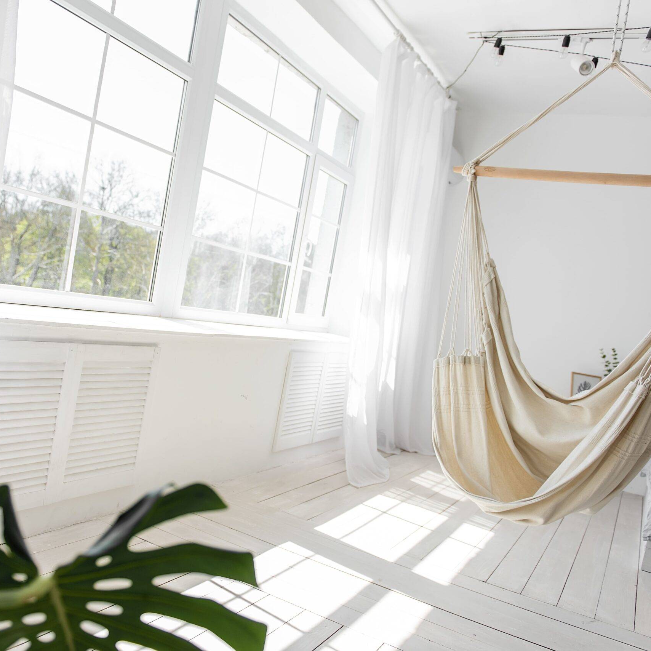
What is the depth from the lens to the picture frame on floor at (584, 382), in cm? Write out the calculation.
Edge pixels: (570, 377), (602, 377)
Actual size parallel to the image plane ~ 21.5 cm
Size in pixels = 602 - 570 = 32 px
Focal length ~ 620 px
Depth = focal length * actual size / size in pixels = 620 * 21.5 / 32 = 416.6 cm
